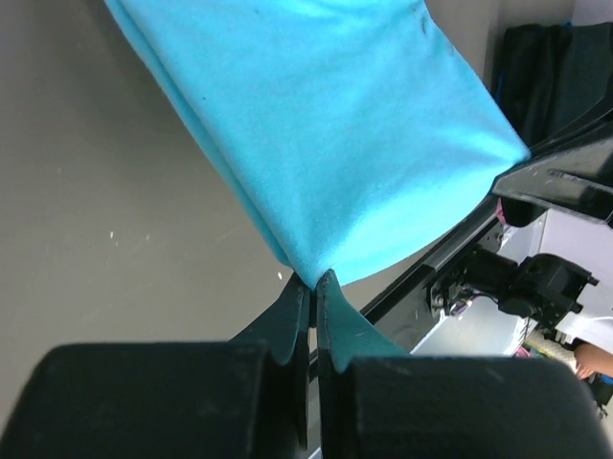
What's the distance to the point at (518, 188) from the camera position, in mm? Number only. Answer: 259
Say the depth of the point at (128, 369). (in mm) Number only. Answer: 33
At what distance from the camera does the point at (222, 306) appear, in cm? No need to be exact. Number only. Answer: 29
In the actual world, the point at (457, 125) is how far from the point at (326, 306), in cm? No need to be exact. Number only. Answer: 18
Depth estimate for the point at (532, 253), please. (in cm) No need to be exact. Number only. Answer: 79
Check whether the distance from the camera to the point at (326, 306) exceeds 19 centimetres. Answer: No
